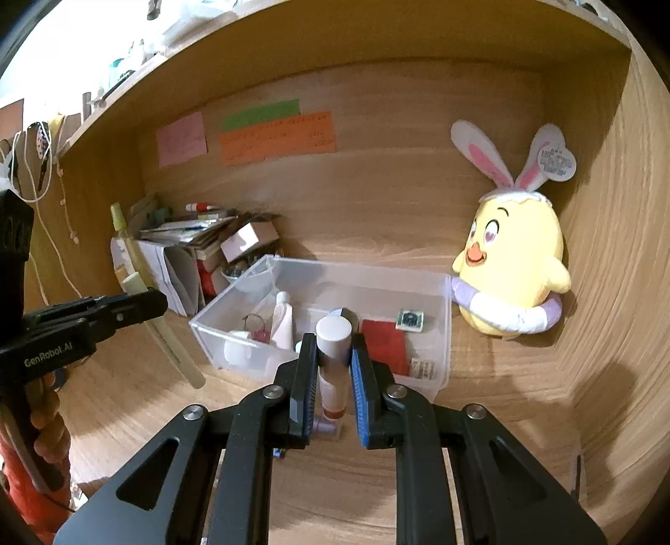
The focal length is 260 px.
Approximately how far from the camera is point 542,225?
0.632 ft

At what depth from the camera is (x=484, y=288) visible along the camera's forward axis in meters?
0.24

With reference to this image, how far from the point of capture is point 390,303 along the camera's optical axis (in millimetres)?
334

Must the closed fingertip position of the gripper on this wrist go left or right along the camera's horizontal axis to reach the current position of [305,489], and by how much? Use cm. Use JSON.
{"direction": "left", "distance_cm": 2.2}

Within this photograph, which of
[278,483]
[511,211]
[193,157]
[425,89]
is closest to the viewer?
[278,483]

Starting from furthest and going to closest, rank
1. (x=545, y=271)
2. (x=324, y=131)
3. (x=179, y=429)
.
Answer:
1. (x=324, y=131)
2. (x=545, y=271)
3. (x=179, y=429)

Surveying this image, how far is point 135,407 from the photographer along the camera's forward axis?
0.23m

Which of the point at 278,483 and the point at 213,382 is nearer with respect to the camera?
the point at 278,483

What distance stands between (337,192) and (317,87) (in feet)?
0.55

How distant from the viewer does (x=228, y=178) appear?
416mm

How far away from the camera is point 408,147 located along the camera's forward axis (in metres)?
0.32

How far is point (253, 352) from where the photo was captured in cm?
23.0

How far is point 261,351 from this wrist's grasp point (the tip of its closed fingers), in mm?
116

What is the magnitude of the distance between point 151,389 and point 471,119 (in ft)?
1.84

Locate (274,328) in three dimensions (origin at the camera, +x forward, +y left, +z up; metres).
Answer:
(0.327, 0.072, -0.065)

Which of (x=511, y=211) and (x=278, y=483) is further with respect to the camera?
(x=511, y=211)

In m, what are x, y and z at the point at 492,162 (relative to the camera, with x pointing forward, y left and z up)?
(0.256, -0.206, 0.148)

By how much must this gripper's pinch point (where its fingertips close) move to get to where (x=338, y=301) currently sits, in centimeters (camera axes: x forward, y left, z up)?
(23.4, -1.2, 0.6)

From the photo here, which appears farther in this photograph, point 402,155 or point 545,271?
point 402,155

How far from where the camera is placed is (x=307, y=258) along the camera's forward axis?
456mm

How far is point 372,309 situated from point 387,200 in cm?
16.2

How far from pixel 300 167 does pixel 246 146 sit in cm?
10.6

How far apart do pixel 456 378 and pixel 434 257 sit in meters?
0.21

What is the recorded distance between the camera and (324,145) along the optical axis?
34.7cm

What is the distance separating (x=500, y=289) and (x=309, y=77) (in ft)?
1.22

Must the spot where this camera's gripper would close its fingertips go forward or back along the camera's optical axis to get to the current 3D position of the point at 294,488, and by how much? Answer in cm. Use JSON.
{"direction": "forward", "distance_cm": 3.5}

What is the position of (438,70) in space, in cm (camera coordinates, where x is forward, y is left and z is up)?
(24.0, -14.7, 28.0)
